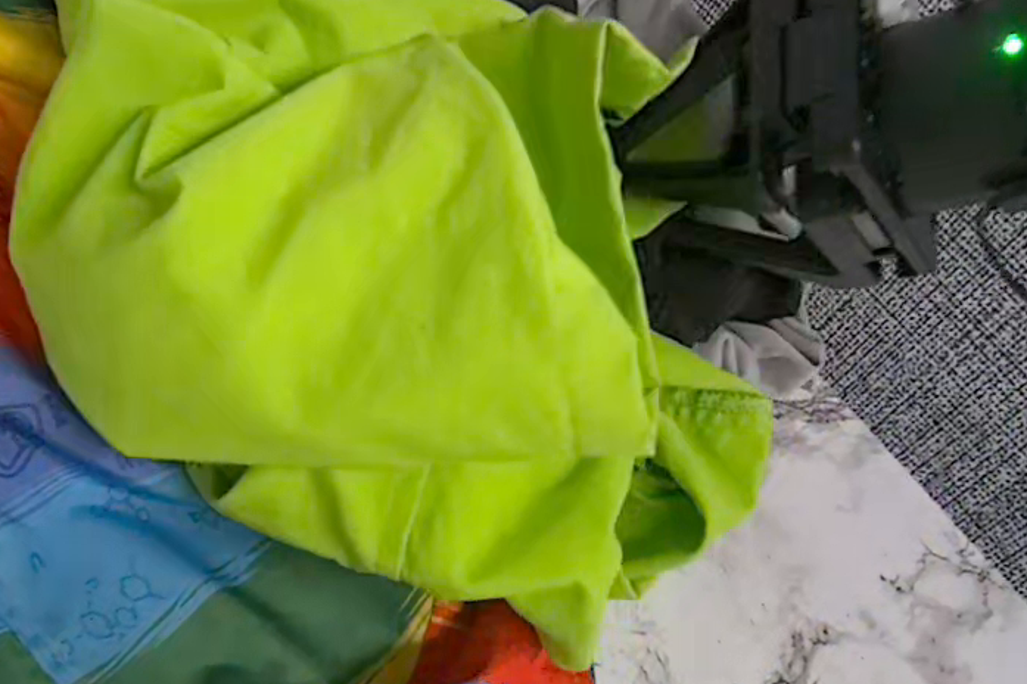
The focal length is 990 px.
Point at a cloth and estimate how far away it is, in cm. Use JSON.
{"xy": [319, 273], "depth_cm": 24.5}
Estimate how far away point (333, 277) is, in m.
0.246
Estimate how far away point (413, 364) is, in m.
0.246
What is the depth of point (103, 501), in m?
0.318
